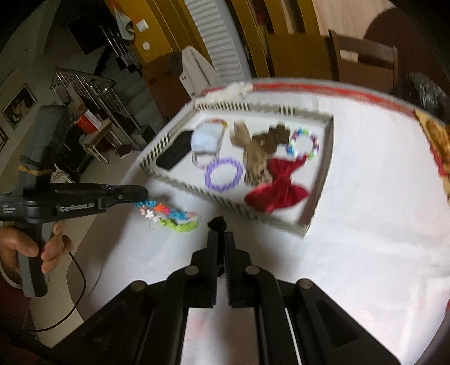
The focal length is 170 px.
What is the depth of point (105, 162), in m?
2.366
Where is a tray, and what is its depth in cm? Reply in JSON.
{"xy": [318, 196], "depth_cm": 17.8}
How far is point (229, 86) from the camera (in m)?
0.488
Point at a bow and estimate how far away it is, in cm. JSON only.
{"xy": [278, 191], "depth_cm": 21.3}
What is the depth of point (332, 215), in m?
0.189
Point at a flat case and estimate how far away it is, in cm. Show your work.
Pixel: (174, 152)
Edge pixels: (171, 144), (184, 157)
Apparent size = √((184 − 171)² + (157 − 144)²) = 18 px
Actual size ≈ 3.8 cm
Depth = focal length × actual size ÷ apparent size = 170 × 3.8 ÷ 18 = 35.9 cm
